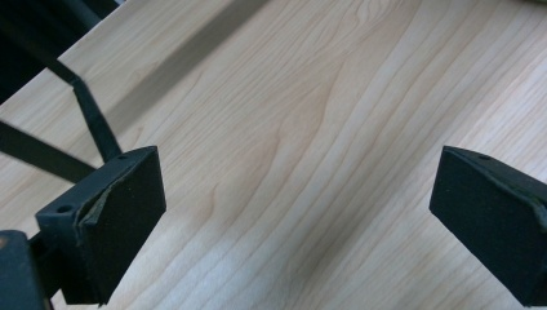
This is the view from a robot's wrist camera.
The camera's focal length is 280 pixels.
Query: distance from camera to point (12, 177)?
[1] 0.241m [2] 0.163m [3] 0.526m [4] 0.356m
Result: [1] 0.241m
